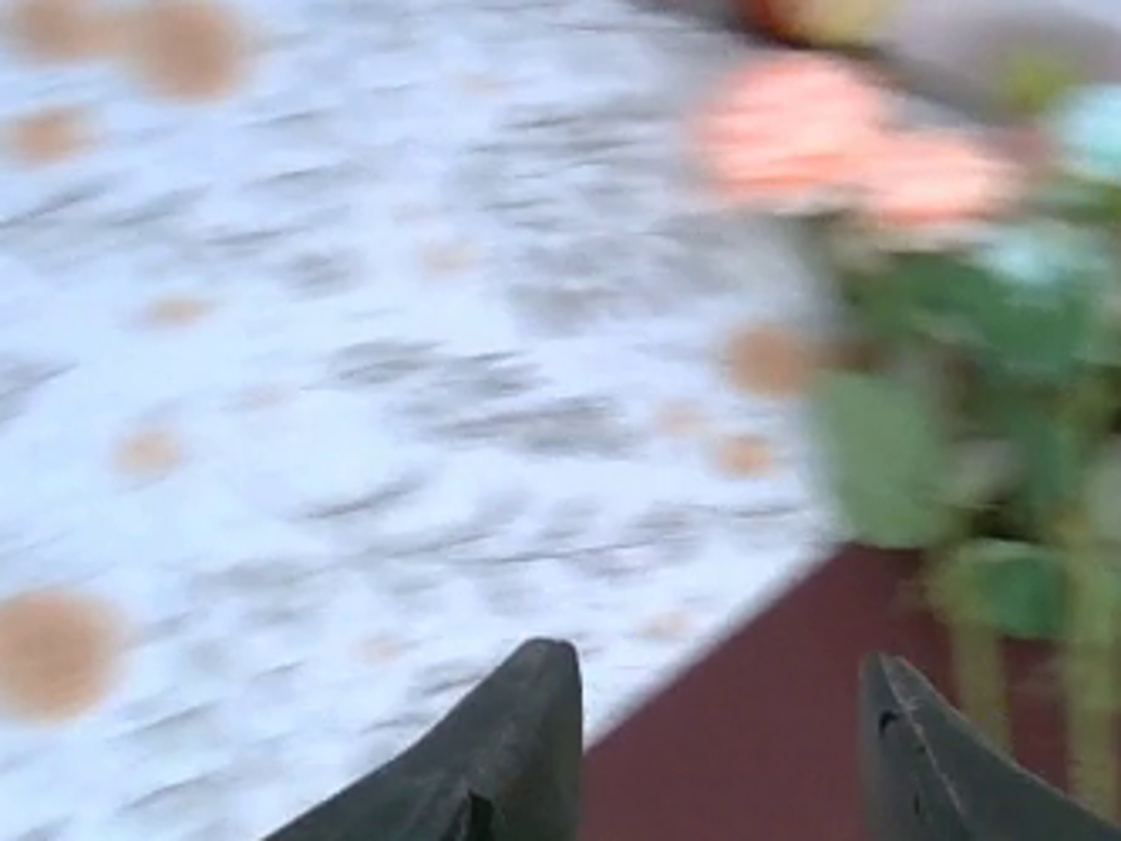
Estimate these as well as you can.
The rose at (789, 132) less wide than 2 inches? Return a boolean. false
